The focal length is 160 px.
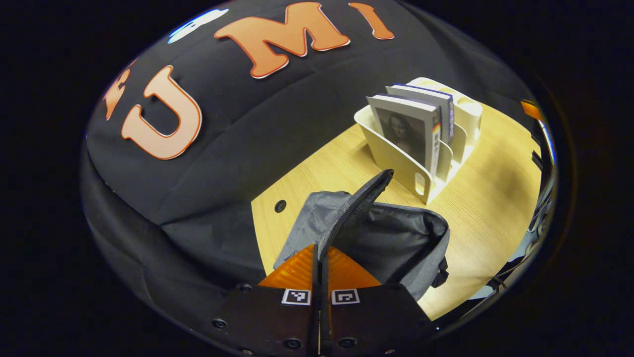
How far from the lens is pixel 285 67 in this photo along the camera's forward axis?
349 mm

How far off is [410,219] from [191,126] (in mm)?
671

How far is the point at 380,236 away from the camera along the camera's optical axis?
318mm

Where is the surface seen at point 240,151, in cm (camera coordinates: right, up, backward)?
(-27.2, 12.6, -51.5)

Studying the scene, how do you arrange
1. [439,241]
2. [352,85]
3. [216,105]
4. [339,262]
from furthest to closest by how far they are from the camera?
1. [352,85]
2. [216,105]
3. [439,241]
4. [339,262]

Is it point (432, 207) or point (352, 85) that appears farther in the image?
point (352, 85)

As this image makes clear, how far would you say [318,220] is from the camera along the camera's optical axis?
0.418 m

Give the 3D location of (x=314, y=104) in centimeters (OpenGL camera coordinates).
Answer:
(-0.4, 31.0, -49.5)

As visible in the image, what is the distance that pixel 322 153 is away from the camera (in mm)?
649

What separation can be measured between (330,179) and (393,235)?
0.309 metres

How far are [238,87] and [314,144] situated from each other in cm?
39.1

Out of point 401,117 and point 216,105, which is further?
point 216,105

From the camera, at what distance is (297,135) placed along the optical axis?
0.571 metres

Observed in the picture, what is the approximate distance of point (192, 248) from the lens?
1.854 ft

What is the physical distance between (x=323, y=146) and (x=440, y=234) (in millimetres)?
569

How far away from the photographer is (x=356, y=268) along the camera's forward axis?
0.095 m

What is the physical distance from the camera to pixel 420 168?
0.248 metres

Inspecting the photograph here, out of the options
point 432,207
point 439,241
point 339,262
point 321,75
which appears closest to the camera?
point 339,262

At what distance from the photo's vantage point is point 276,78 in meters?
0.367

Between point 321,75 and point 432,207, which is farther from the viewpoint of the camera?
point 321,75

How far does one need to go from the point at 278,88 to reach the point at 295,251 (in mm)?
544

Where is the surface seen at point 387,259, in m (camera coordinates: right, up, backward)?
(0.155, -0.191, -0.282)

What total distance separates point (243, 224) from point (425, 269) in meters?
0.811
